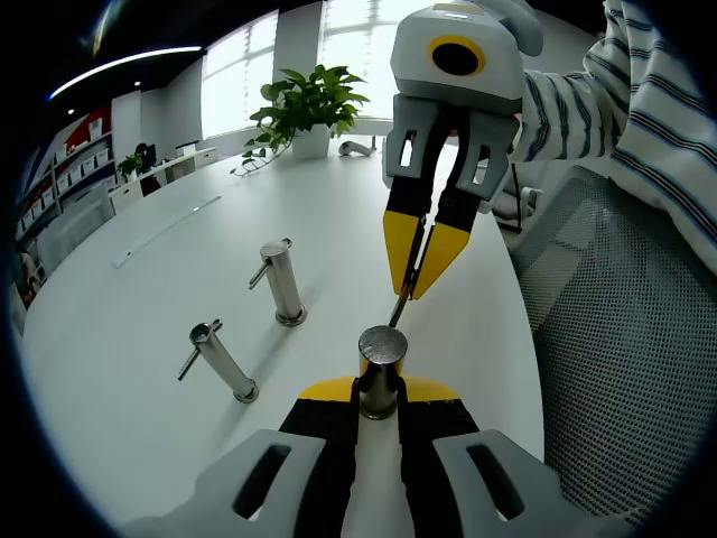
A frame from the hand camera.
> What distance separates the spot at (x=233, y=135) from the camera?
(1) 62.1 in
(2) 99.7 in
2
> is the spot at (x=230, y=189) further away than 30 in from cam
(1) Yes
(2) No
2
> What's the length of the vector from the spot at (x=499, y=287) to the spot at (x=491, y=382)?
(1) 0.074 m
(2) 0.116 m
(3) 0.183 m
2
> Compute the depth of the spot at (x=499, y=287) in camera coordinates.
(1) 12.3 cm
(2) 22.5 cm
2
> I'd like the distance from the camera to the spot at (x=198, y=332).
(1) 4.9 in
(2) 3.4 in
2
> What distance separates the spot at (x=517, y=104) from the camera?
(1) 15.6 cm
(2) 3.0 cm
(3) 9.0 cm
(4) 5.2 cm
3
